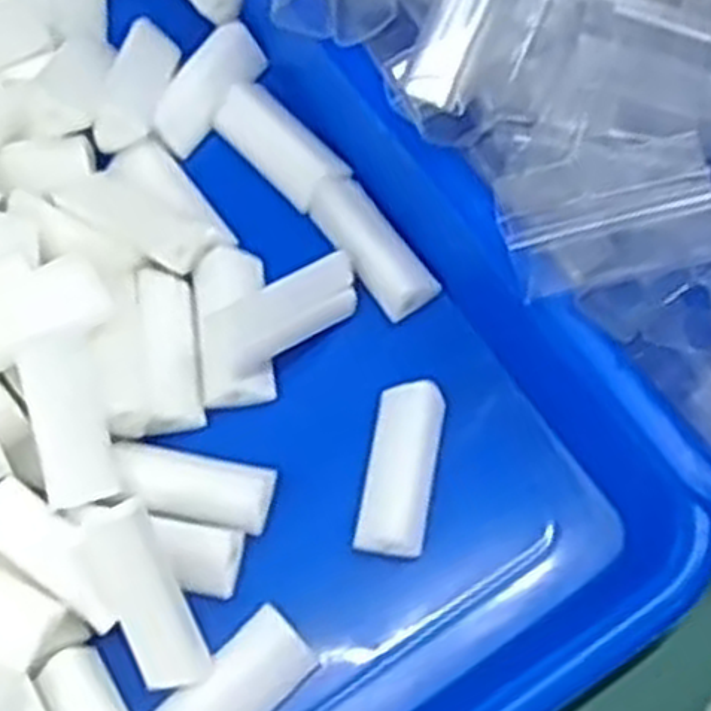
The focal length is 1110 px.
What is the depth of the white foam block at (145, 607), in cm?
28.1
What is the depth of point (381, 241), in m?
0.324
